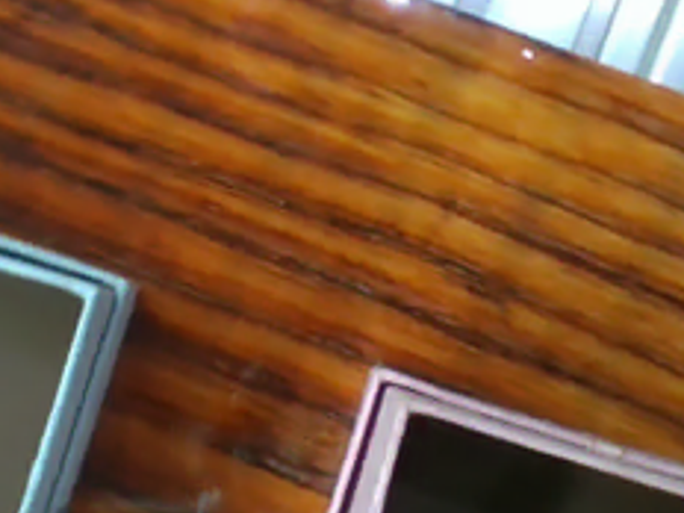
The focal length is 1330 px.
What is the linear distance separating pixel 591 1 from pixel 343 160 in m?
0.093

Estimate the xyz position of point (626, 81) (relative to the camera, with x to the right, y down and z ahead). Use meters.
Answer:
(0.089, -0.055, 0.421)

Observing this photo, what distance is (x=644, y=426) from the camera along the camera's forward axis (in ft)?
1.366

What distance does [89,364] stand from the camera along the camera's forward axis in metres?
0.363

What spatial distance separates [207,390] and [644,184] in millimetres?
151

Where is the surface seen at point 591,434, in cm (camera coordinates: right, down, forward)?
(7.7, 5.5, 41.5)

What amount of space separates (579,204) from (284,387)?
10.8cm

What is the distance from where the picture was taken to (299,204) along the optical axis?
416 mm

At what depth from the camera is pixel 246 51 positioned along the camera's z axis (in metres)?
0.417

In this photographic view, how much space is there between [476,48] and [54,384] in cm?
16.7

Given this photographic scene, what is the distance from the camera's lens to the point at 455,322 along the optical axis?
416mm

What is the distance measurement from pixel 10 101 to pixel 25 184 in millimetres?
26

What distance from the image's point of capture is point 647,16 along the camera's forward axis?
1.390 ft

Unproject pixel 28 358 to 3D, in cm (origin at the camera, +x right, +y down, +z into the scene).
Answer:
(-9.6, 3.1, 40.5)

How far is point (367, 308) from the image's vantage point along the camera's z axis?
415 mm

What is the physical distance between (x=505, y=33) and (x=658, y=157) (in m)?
0.062

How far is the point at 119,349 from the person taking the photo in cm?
41.2

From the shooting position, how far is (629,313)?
1.370ft
